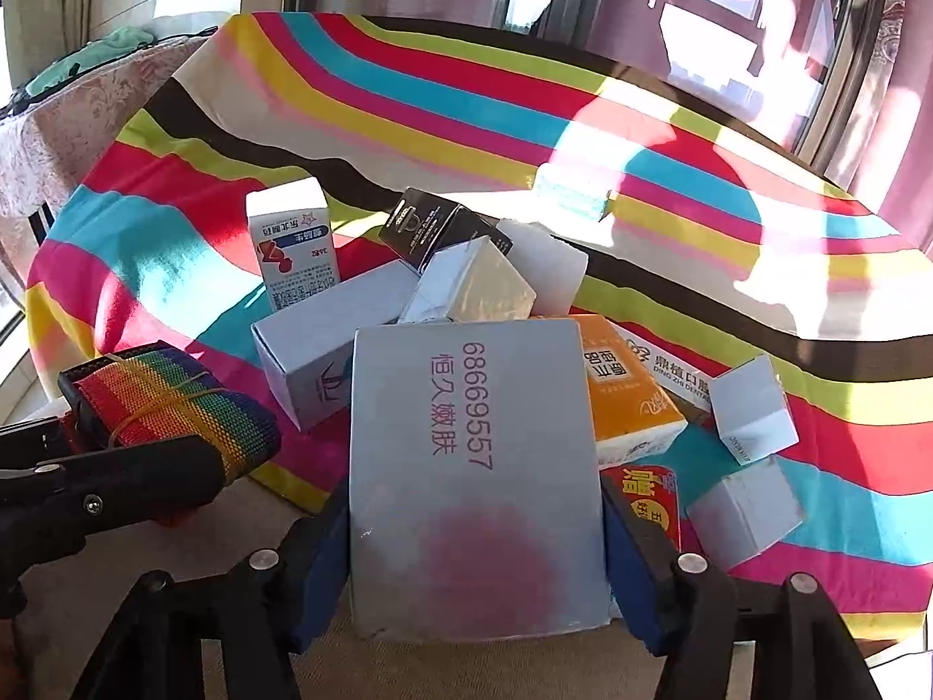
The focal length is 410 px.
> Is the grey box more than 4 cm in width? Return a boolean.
true
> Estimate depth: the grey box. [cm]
9.6 cm
